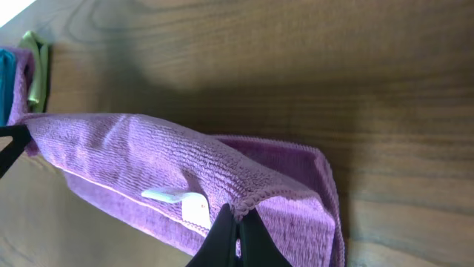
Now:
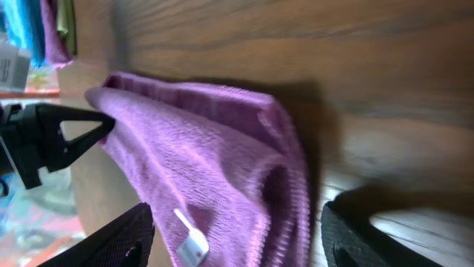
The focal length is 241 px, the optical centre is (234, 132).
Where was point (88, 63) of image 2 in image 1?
hidden
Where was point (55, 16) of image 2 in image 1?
[29, 88]
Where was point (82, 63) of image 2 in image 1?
hidden
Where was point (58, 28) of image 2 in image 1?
[29, 98]
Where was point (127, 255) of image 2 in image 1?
on the gripper
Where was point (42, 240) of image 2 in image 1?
out of view
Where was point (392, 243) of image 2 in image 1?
on the gripper
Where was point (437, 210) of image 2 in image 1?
out of view
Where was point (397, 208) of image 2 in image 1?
out of view
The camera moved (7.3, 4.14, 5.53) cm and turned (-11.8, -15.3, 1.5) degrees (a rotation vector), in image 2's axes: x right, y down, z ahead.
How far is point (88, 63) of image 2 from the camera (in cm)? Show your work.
Match in image 1: hidden, so can't triangulate
Estimated depth ≈ 38.3 cm
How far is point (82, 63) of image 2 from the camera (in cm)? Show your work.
Match in image 1: hidden, so can't triangulate
Estimated depth ≈ 41.9 cm
